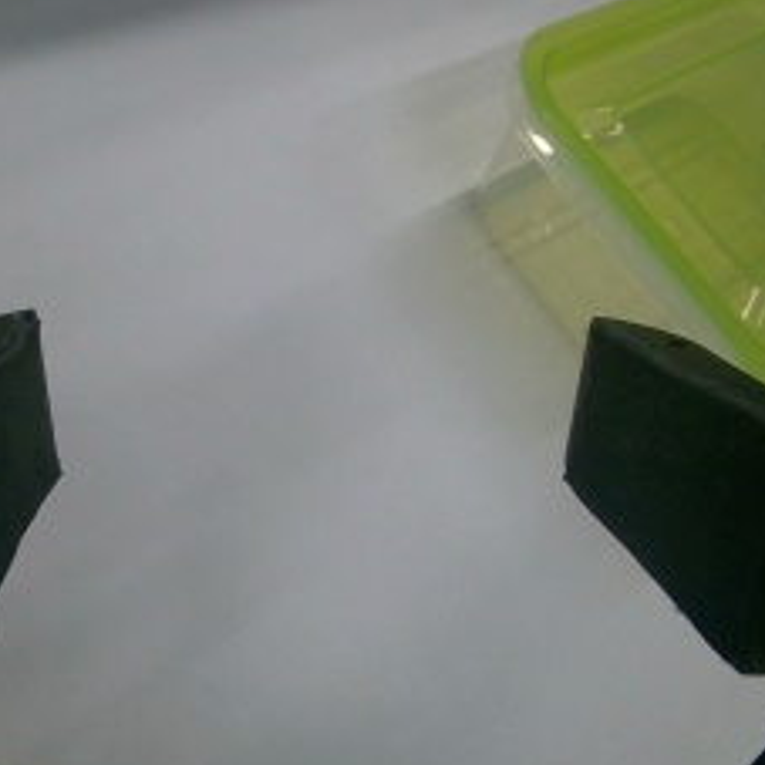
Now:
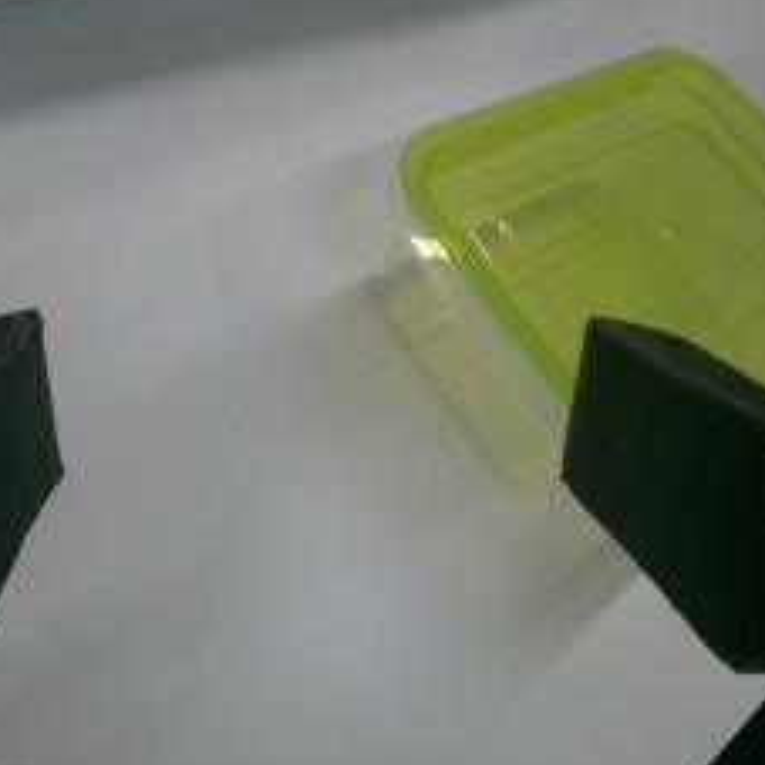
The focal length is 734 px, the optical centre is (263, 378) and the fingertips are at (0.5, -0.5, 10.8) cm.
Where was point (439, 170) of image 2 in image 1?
[558, 70]
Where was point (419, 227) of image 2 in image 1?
[541, 127]
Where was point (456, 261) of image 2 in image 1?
[580, 160]
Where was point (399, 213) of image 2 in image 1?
[521, 114]
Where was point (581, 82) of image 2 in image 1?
out of view
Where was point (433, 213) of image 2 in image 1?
[554, 113]
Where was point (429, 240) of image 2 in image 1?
[551, 140]
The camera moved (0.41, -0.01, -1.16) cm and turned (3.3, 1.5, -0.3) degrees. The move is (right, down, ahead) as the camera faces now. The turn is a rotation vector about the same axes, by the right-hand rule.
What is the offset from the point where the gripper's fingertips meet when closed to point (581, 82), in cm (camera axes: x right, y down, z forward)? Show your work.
Same point in image 1: out of view, so can't triangulate
Depth ≈ 21.8 cm
Right of the camera = (x − centre x) × depth / focal length = (581 − 263) × 21.8 / 734 = 9.4 cm
Down from the camera = (y − centre y) × depth / focal length = (82 − 378) × 21.8 / 734 = -8.8 cm
Offset = (right, down, depth) − fingertips = (9.4, -8.8, 21.8) − (0.5, -0.5, 10.8) = (8.9, -8.3, 11.0) cm
Between the fingers? no
